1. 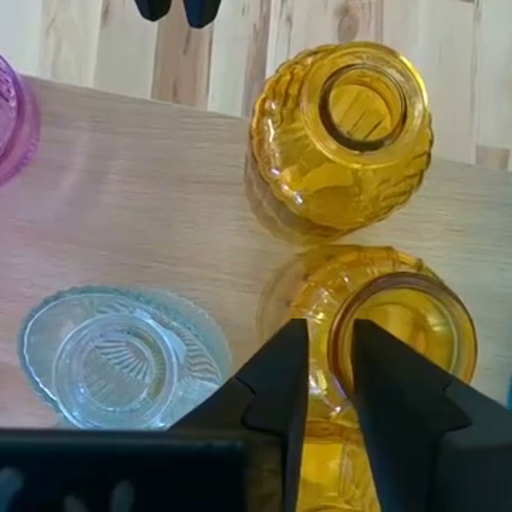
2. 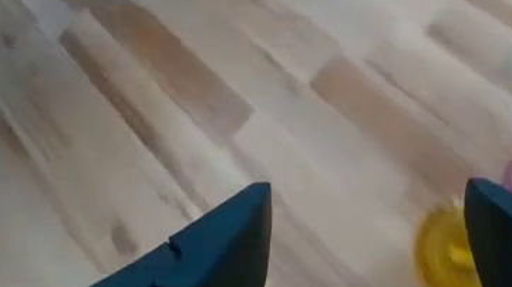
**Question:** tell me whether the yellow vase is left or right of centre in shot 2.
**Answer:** right

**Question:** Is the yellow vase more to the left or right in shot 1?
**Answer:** right

